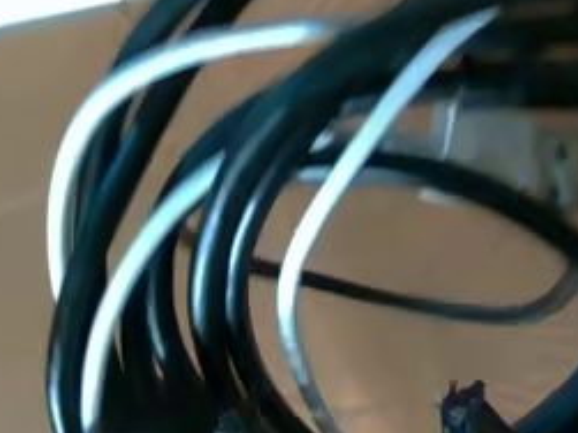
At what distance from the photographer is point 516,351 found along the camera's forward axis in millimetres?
338

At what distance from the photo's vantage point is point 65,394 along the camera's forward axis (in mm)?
103

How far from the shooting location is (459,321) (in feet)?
1.223

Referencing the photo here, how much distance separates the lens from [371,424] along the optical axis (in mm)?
566

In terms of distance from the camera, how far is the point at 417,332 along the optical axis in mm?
436

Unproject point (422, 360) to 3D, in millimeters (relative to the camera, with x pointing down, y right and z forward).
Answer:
(85, 80, 442)

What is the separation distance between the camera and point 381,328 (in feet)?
1.591

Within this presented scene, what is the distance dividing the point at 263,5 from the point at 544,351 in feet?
0.974

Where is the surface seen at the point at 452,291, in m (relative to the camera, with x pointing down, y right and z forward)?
(0.038, 0.084, 0.380)

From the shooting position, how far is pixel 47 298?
901 millimetres

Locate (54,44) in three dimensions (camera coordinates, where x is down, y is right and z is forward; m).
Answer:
(-0.217, -0.295, 0.955)

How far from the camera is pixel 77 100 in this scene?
3.126 feet

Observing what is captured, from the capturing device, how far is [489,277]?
1.122ft
